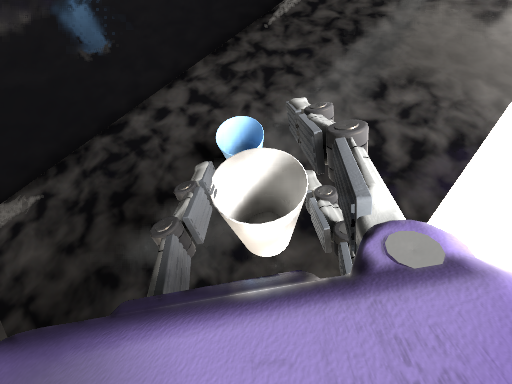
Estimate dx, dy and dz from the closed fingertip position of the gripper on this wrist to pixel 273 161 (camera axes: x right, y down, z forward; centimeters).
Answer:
(1.5, -1.3, 2.5)

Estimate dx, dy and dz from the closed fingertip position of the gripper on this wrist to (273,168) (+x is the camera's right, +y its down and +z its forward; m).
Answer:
(0.016, -0.008, 0.030)

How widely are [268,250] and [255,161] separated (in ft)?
0.244

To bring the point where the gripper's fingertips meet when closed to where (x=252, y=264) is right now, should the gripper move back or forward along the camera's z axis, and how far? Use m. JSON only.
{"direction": "forward", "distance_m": 0.159}

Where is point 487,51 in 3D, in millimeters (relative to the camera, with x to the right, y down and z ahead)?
(473, -287, 434)

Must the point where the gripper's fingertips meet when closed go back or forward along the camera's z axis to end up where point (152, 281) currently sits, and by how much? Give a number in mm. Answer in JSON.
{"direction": "back", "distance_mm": 69}

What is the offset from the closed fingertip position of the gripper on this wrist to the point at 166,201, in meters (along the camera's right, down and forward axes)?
(-0.148, 0.028, 0.207)

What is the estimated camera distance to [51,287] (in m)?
0.313

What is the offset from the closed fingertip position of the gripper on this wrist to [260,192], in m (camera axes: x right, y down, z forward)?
(0.005, 0.012, 0.054)

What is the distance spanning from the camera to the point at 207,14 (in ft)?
1.405

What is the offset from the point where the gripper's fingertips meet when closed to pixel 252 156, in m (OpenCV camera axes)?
(-0.002, -0.017, 0.024)

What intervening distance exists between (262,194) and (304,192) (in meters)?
0.067

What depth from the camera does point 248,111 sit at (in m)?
0.416

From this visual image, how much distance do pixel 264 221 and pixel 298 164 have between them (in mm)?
83

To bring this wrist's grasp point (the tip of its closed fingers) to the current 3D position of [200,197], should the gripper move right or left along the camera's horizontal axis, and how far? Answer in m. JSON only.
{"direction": "left", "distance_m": 0.032}

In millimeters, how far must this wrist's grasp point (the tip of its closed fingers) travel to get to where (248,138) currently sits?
214

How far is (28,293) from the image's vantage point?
0.311 m

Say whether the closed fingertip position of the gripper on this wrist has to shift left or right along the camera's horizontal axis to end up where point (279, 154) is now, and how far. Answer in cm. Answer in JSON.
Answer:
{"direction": "right", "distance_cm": 1.9}

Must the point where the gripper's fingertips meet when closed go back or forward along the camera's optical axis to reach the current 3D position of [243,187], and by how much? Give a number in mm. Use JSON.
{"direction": "forward", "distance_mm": 42}

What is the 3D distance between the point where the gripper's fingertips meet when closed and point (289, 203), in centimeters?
5.8
